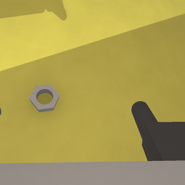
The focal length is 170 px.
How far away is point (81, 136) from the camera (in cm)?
23.0

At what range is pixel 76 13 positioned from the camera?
0.961 feet

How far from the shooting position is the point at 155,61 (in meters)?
0.303

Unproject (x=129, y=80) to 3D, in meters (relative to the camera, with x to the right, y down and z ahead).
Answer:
(0.062, -0.020, 0.277)

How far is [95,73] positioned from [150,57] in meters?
0.115

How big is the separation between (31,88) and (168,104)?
221 millimetres

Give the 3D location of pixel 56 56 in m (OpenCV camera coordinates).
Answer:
(-0.054, -0.055, 0.259)

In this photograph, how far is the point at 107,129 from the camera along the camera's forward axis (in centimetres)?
24.2

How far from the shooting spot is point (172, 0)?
371mm

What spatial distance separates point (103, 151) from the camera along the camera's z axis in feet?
0.757

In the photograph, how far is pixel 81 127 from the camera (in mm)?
234

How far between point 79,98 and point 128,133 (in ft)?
0.295

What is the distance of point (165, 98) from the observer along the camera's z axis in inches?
11.14

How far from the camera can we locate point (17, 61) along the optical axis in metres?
0.242

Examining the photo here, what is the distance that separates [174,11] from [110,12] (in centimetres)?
16.1

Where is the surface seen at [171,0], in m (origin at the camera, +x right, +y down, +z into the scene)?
(0.182, -0.211, 0.370)
